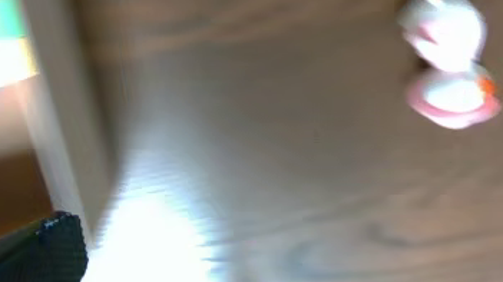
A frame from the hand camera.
you're the gripper. is the white-and-pink toy less than 15 in from your fingertips? Yes
